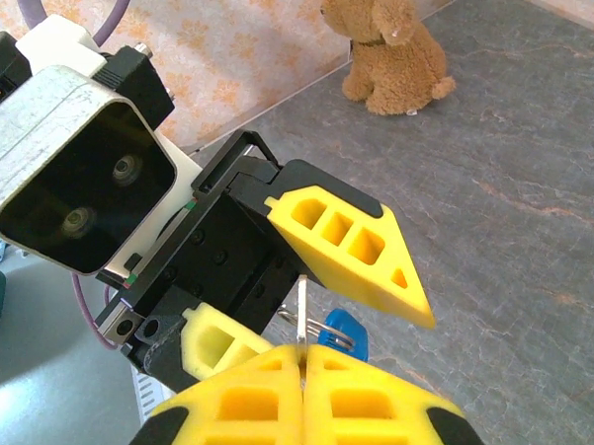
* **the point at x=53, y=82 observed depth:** 9.4 cm
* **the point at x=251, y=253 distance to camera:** 16.4 cm
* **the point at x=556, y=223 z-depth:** 45.0 cm
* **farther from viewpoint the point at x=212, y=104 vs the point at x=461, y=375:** the point at x=212, y=104
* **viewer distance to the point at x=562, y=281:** 41.5 cm
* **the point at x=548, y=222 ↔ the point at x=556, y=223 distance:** 0.9 cm
